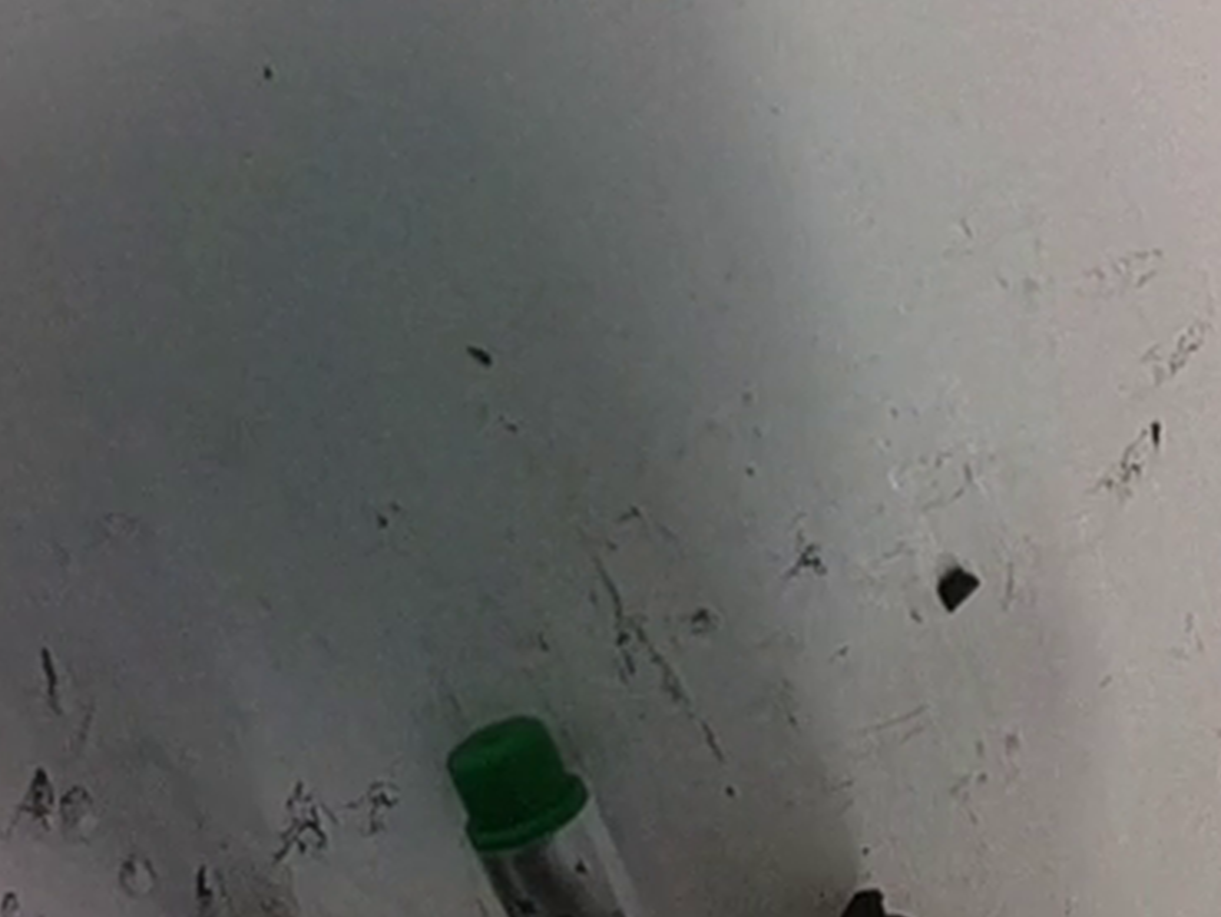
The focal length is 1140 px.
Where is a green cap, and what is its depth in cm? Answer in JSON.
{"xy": [517, 789], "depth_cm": 9.1}
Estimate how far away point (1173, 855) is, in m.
0.096
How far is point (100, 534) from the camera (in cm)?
9.4
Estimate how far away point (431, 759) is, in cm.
9.5
